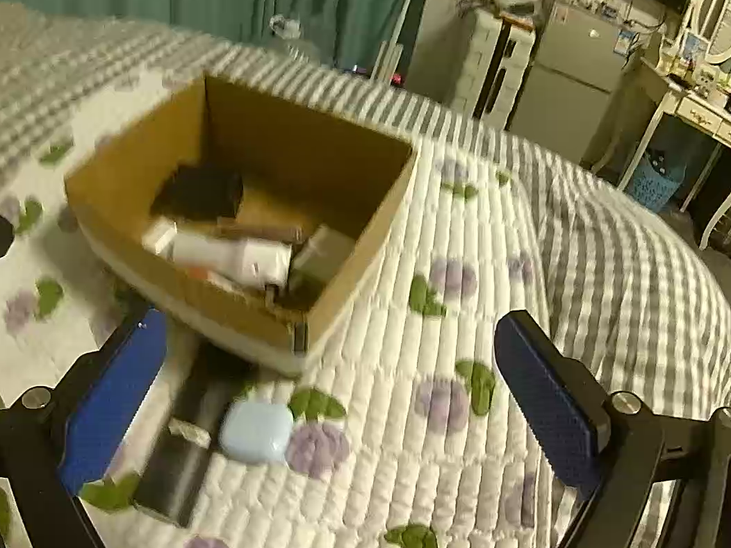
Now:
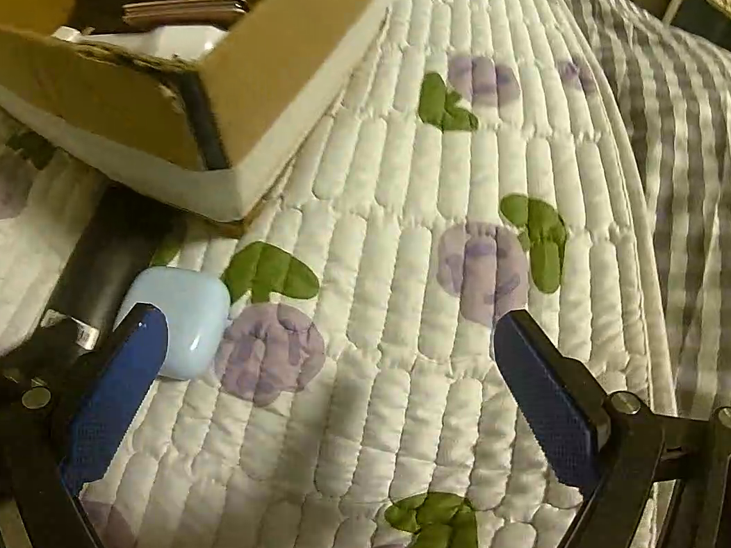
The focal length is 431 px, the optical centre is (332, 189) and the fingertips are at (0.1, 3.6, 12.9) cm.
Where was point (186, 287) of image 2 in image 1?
[269, 412]
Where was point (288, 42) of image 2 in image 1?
[341, 290]
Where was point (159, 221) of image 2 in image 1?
[240, 368]
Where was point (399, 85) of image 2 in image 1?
[396, 283]
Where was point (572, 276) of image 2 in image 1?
[496, 407]
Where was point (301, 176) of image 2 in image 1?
[333, 345]
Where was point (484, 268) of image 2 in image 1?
[442, 403]
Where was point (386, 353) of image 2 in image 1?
[384, 450]
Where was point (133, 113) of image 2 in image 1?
[251, 323]
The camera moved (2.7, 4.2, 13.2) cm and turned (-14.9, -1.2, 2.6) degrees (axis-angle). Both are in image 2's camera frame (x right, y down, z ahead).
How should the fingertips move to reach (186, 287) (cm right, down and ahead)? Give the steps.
Same point in image 1: (269, 412)
Lens distortion: significant, but it mostly cancels in the depth
Corrected for the turn = (269, 412) rotated by (14.9, 1.2, -2.6) degrees = (290, 286)
Parallax in x = 290 - 186 = 104 px
Pixels from centre = 290 - 332 = -42 px
Depth = (focal length * move right - pixels from centre * move ahead) / parallax = (431 * 2.7 - (-42) * 13.2) / 104 = (1163.7 - (-554.4)) / 104 = 1718.1 / 104 = 16.5 cm
Right of the camera ~ -5.9 cm
Down from the camera ~ 3.9 cm
Offset = (right, down, depth) - fingertips = (-5.9, 3.9, 16.5) - (0.1, 3.6, 12.9) = (-6.0, 0.3, 3.6) cm
Between the fingers? no
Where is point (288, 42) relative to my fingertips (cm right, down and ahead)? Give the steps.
Same point in image 1: (341, 290)
Lens distortion: too large to triangulate
Depth ~ 13.7 cm
Right of the camera ~ -1.5 cm
Down from the camera ~ -4.9 cm
Offset = (right, down, depth) - fingertips = (-1.5, -4.9, 13.7) - (0.1, 3.6, 12.9) = (-1.6, -8.5, 0.8) cm
Between the fingers? no
